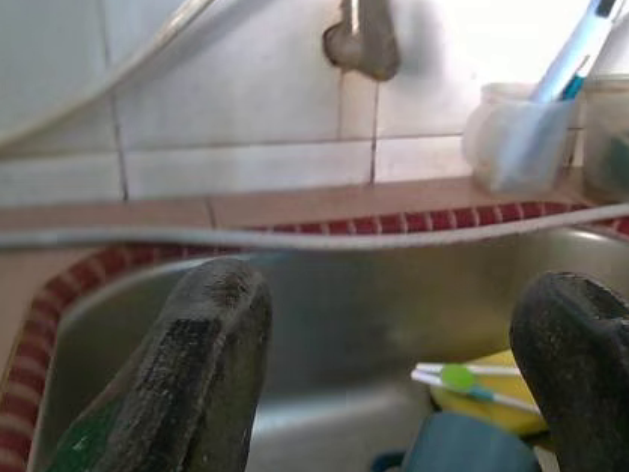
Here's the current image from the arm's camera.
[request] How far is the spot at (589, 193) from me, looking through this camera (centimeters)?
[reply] 46.3 cm
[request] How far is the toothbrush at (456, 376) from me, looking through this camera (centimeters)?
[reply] 45.3 cm
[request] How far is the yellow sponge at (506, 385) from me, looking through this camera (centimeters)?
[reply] 44.9 cm
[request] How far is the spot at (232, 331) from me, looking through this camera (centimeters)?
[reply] 7.8 cm
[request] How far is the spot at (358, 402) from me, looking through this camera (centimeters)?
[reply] 45.8 cm
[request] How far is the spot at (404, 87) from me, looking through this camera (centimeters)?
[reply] 47.0 cm
